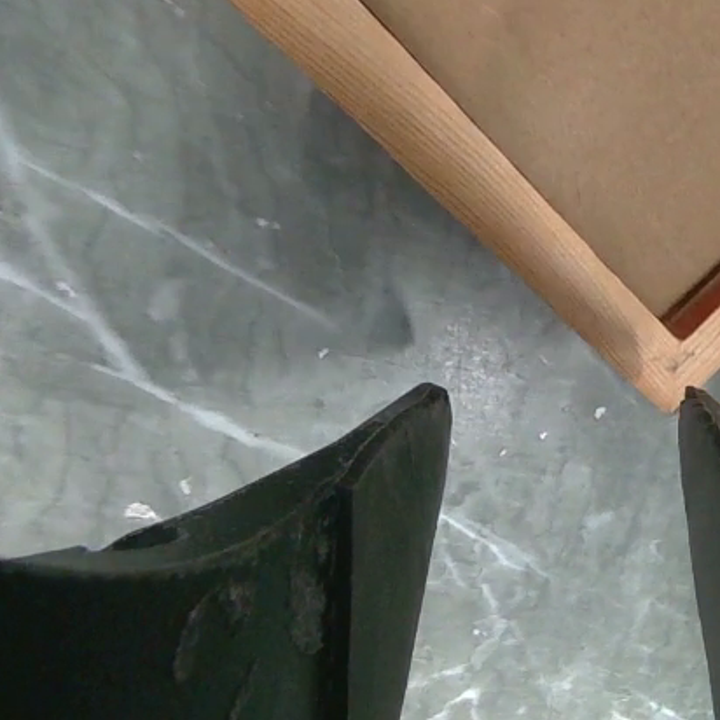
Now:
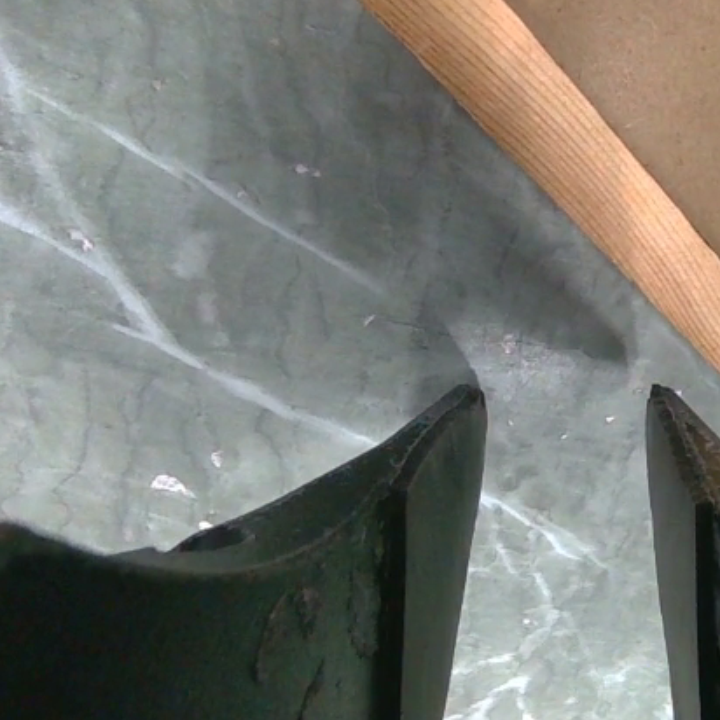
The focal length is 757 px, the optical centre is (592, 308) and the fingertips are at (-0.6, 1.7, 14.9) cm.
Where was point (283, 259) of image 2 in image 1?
[247, 301]
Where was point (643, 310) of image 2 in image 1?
[566, 336]
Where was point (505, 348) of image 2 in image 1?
[446, 374]
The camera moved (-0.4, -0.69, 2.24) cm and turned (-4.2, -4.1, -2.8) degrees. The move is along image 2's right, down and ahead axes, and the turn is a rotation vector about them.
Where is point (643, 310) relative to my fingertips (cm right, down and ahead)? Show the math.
Same point in image 1: (566, 336)
Lens distortion: small
With the camera's turn undone = (566, 336) rotated by (4.2, 4.1, 2.8) degrees = (620, 281)
Disparity in y = 281 - 310 = -29 px
Pixels from centre = 281 - 308 = -27 px
Depth = (focal length × move down - pixels from centre × move ahead) / disparity = (757 × (-0.69) - (-27) × 2.24) / (-29) = (-522.33 - (-60.48)) / (-29) = -461.85 / (-29) = 15.9 cm
Right of the camera = (x - centre x) × depth / focal length = (643 - 592) × 15.9 / 757 = 1.1 cm
Down from the camera = (y - centre y) × depth / focal length = (310 - 308) × 15.9 / 757 = 0.0 cm
Offset = (right, down, depth) - fingertips = (1.1, 0.0, 15.9) - (-0.6, 1.7, 14.9) = (1.7, -1.7, 1.0) cm
Between the fingers? no
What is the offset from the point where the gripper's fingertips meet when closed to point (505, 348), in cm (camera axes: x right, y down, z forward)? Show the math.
Same point in image 1: (446, 374)
Lens distortion: small
With the camera's turn undone = (446, 374) rotated by (4.2, 4.1, 2.8) degrees = (500, 312)
Disparity in y = 312 - 348 = -36 px
Pixels from centre = 312 - 308 = 4 px
Depth = (focal length × move down - pixels from centre × move ahead) / disparity = (757 × (-0.69) - 4 × 2.24) / (-36) = (-522.33 - 8.96) / (-36) = -531.29 / (-36) = 14.8 cm
Right of the camera = (x - centre x) × depth / focal length = (505 - 592) × 14.8 / 757 = -1.7 cm
Down from the camera = (y - centre y) × depth / focal length = (348 - 308) × 14.8 / 757 = 0.8 cm
Offset = (right, down, depth) - fingertips = (-1.7, 0.8, 14.8) - (-0.6, 1.7, 14.9) = (-1.1, -0.9, -0.1) cm
Between the fingers? maybe
